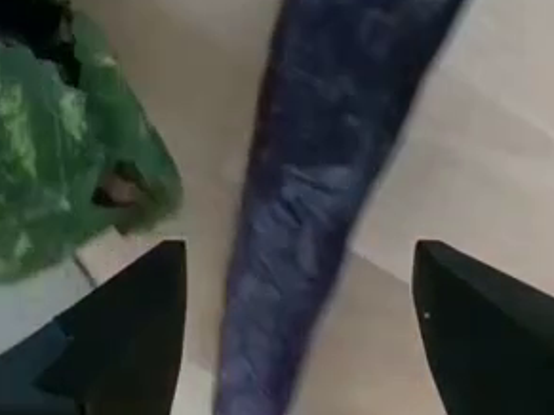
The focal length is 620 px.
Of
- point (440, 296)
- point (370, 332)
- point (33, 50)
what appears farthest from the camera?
point (370, 332)

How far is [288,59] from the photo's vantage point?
0.419 ft

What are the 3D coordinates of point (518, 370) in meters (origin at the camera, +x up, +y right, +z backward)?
(-0.020, 0.030, -0.081)

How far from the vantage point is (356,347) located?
0.510ft

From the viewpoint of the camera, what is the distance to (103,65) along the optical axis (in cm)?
8.9

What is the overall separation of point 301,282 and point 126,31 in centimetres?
6.9

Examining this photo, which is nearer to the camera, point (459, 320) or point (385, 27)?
point (459, 320)

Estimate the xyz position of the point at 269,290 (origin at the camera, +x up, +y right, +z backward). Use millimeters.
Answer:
(-19, -2, -143)

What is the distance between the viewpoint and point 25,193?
0.088 meters

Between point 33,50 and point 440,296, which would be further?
point 440,296

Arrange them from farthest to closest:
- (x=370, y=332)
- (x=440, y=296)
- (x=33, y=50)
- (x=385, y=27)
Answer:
1. (x=370, y=332)
2. (x=385, y=27)
3. (x=440, y=296)
4. (x=33, y=50)

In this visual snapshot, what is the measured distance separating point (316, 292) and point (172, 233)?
0.037 meters

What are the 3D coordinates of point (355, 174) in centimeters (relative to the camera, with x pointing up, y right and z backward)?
(0.8, 1.7, -13.6)

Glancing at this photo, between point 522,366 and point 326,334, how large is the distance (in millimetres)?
78

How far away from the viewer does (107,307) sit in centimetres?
7.7

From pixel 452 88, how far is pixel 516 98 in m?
0.014

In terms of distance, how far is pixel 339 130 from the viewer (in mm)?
132

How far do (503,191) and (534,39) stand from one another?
0.112 ft

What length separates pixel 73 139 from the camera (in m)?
0.086

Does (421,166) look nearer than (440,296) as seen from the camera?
No

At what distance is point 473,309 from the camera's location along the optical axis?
9.1 cm

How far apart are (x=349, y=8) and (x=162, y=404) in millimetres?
83

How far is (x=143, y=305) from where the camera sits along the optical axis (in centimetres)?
7.8
